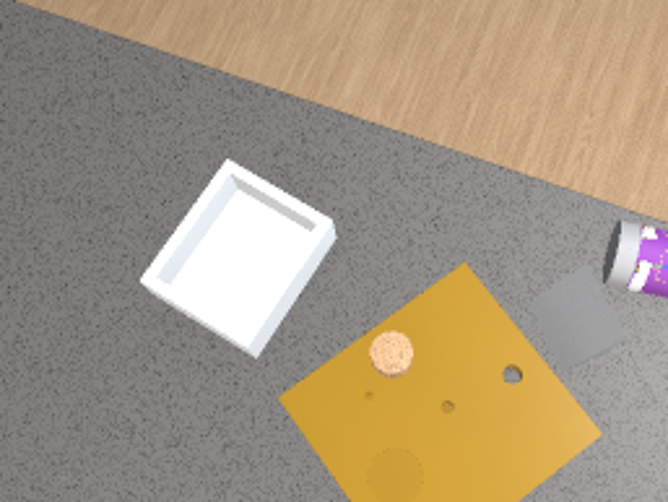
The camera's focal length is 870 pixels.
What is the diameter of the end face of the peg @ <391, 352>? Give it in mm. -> Approximately 31 mm.
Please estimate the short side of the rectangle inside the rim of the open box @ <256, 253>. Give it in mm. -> Approximately 79 mm.
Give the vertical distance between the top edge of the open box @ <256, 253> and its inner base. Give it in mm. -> Approximately 34 mm.
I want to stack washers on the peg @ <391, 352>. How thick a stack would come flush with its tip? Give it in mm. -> Approximately 22 mm.
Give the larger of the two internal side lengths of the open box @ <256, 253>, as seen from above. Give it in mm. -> Approximately 97 mm.
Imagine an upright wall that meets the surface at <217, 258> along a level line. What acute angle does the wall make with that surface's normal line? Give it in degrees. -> Approximately 0 degrees.
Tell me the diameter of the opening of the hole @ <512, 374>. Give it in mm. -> Approximately 15 mm.
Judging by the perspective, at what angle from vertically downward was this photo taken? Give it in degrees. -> Approximately 18 degrees.
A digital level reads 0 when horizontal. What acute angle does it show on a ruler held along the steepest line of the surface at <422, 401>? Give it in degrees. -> Approximately 0 degrees.
